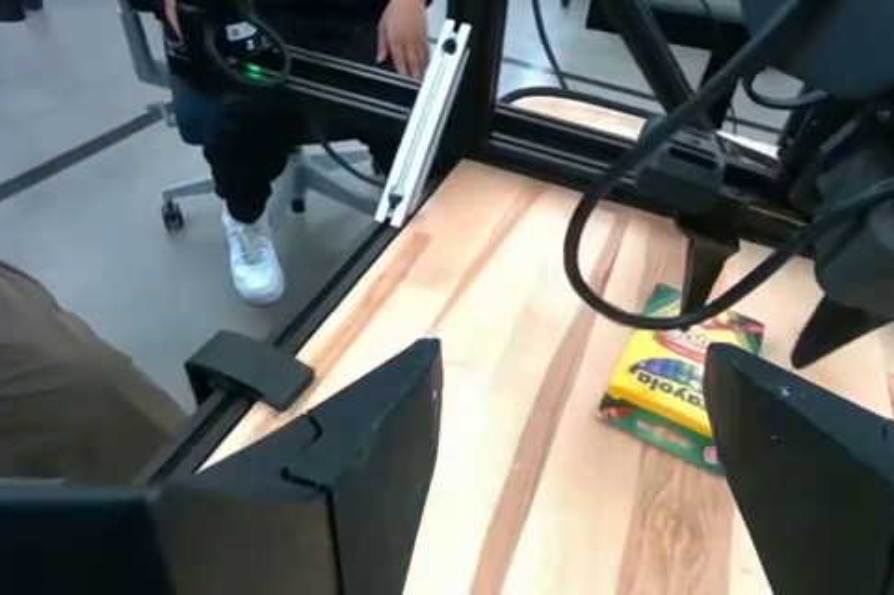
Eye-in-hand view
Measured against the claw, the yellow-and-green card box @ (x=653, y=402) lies right.
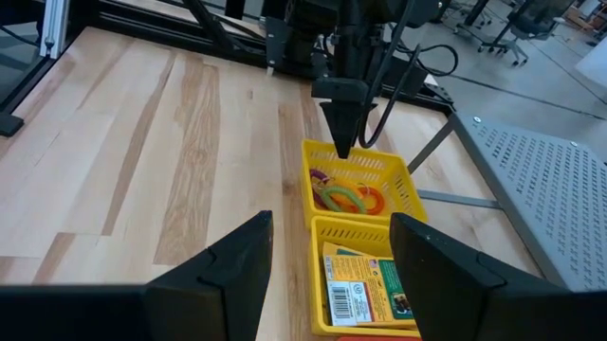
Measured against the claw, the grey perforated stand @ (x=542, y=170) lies right.
